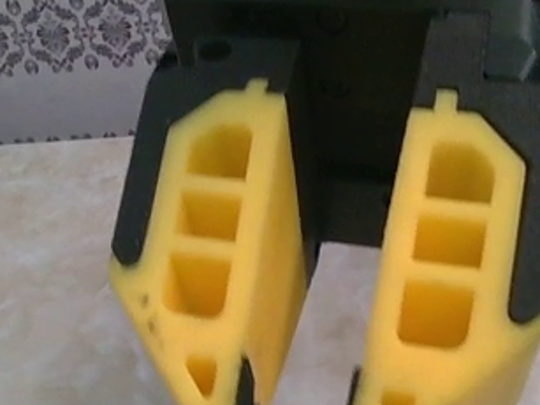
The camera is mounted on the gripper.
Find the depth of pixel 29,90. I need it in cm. 69.2
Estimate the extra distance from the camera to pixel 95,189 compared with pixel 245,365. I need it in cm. 43.5
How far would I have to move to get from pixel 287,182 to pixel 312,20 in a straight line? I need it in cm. 3.1
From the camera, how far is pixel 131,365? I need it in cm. 36.0
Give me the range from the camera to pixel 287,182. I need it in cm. 12.7
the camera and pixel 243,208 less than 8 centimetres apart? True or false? False.
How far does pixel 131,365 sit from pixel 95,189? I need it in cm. 21.4
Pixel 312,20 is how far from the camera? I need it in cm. 13.2
